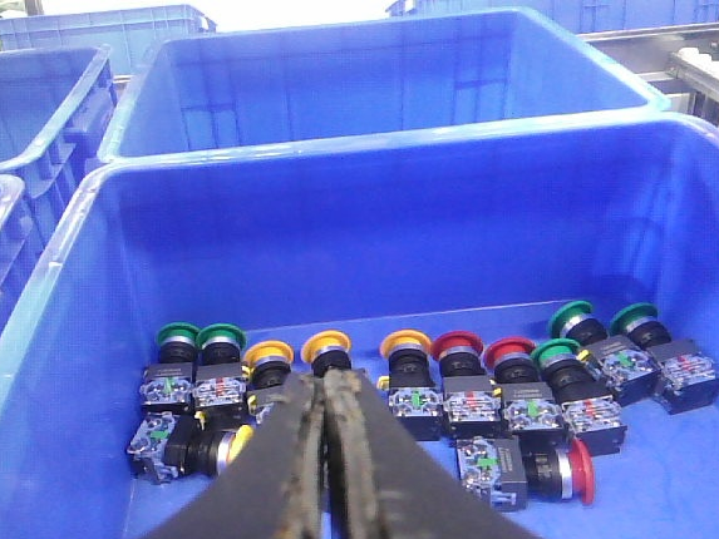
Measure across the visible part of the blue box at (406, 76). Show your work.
Actual size ≈ 43.0 cm
Endpoints: (121, 100), (611, 60)
Size in pixels = √((611 - 121)² + (100 - 60)²) = 492 px
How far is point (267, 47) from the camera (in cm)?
68.8
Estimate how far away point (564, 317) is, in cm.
47.2
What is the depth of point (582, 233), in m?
0.491
